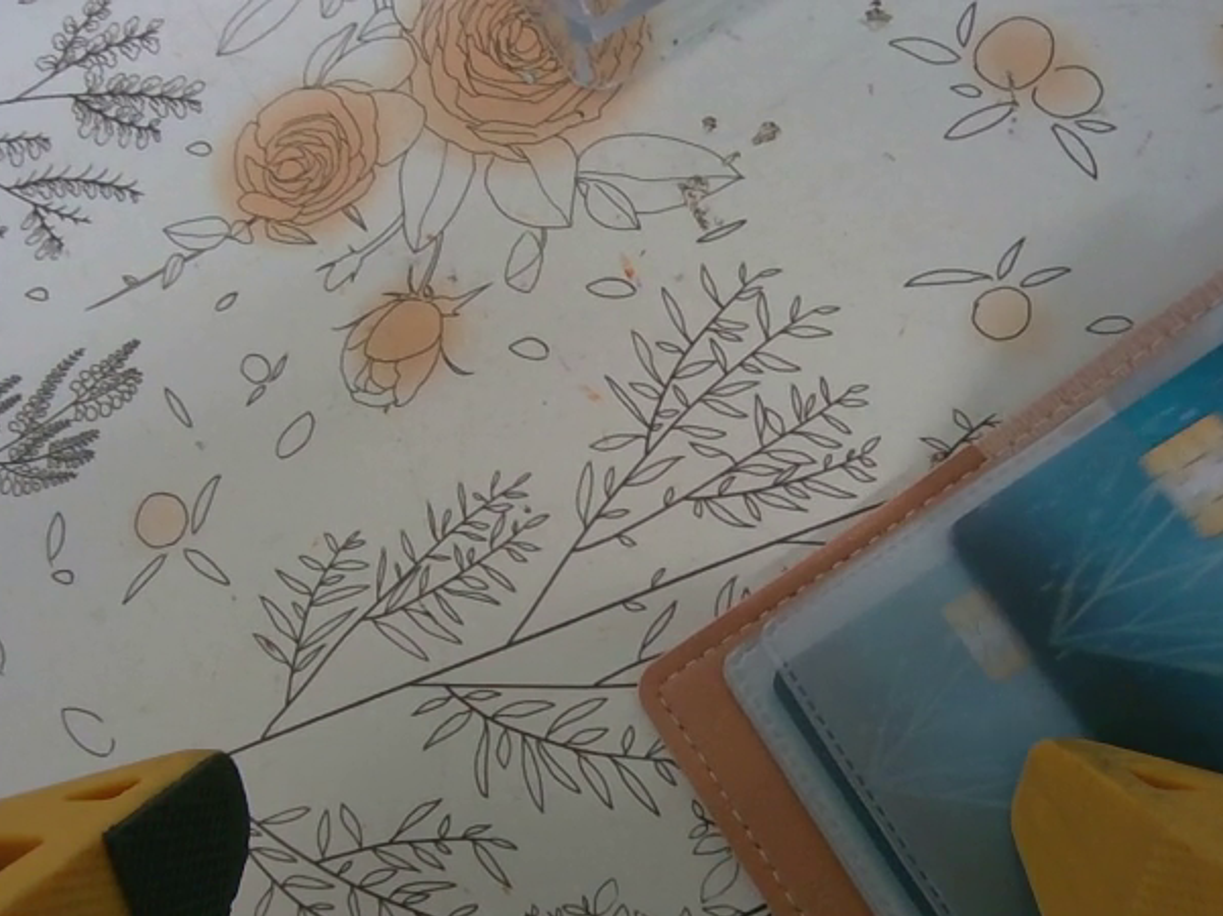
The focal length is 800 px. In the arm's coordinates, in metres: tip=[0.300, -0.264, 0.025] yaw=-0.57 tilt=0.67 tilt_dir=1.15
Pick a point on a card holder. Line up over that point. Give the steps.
Card holder: at (768, 800)
Where the gripper would land: (644, 767)
Gap right in the picture ≈ 0.017 m
Gap up in the picture ≈ -0.004 m
Picture right, in the arm's axes = (cos(yaw), sin(yaw)) = (cos(-0.57), sin(-0.57)) = (0.842, -0.540)
Picture up, in the arm's axes = (-sin(yaw), cos(yaw)) = (0.540, 0.842)
Move = gap right · picture right + gap up · picture up = 0.017 · (0.842, -0.540) + (-0.004) · (0.540, 0.842) = (0.012, -0.013) m
New position = tip + move = (0.300, -0.264) + (0.012, -0.013) = (0.312, -0.277) m
Length of the move = √(0.012² + (-0.013)²) = 0.018 m
Already lined up (within 0.02 m)? 0.018 < 0.02, so yes
